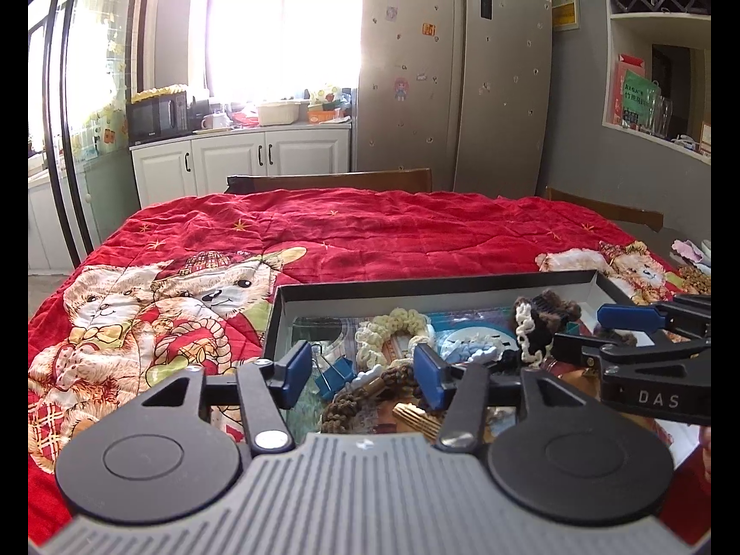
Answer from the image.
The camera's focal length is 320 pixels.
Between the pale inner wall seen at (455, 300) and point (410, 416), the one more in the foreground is point (410, 416).
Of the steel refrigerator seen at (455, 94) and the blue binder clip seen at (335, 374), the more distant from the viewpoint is the steel refrigerator.
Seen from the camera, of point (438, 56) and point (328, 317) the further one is point (438, 56).
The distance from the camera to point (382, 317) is 232 mm.
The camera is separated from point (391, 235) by 402 mm.
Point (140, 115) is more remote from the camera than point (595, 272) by 1102 mm.
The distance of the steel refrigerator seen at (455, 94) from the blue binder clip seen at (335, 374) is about 1337 mm.
